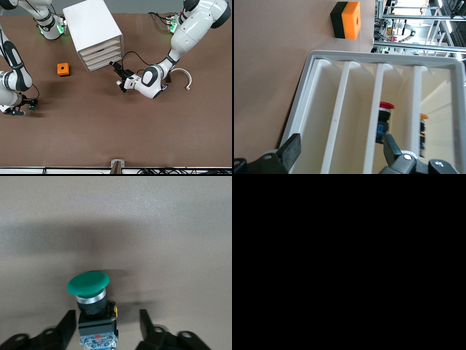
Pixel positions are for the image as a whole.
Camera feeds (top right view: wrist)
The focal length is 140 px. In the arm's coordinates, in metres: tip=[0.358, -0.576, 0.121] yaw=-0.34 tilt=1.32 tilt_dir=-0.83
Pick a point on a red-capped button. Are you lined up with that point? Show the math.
Red-capped button: at (384, 117)
Spot straight below the gripper: (257, 121)
Offset right in the image ≈ 0.103 m
Offset up in the image ≈ -0.045 m (measured in the arm's xy plane; from this camera angle, the point appears above the landing spot)
Image right, in the arm's axes = (cos(yaw), sin(yaw)) = (cos(-0.34), sin(-0.34)) = (0.943, -0.333)
Image up, in the arm's axes = (-sin(yaw), cos(yaw)) = (0.333, 0.943)
Move = offset right · image right + offset up · image up = 0.103 · (0.943, -0.333) + (-0.045) · (0.333, 0.943) = (0.082, -0.077) m
Target = tip + move = (0.358, -0.576) + (0.082, -0.077) = (0.440, -0.653) m
Distance to move = √(0.082² + (-0.077)²) = 0.112 m
Lined up (within 0.02 m)? 0.112 ≥ 0.02, so no
